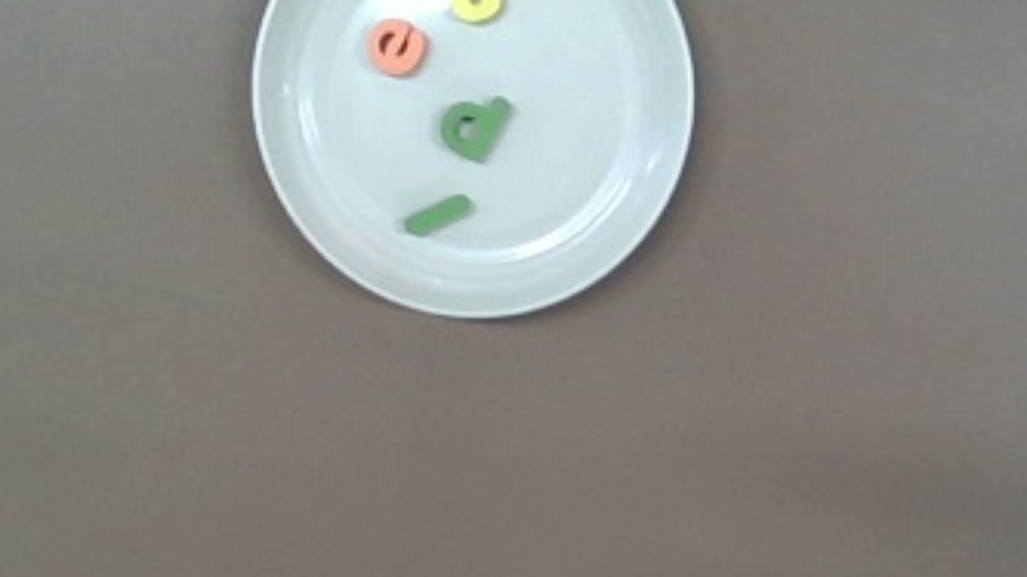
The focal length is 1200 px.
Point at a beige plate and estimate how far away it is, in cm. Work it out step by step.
Pixel: (593, 26)
Endpoints: (251, 94), (695, 94)
Apparent size = 695 - 251 = 444 px
Actual size ≈ 20.0 cm
Depth = focal length * actual size / apparent size = 1200 * 20.0 / 444 = 54.1 cm
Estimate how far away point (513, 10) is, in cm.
54.8
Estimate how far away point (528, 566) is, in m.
0.615
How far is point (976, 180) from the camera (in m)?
0.571
